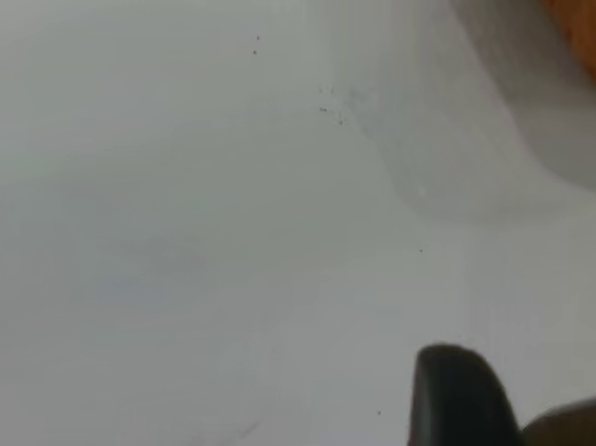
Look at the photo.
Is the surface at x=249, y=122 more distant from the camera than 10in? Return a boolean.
true
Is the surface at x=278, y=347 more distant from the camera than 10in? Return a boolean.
true
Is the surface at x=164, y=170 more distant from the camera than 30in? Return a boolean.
false
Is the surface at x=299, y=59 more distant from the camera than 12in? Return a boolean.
true
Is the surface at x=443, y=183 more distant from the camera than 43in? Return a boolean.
false
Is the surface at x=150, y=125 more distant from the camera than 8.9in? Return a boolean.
true
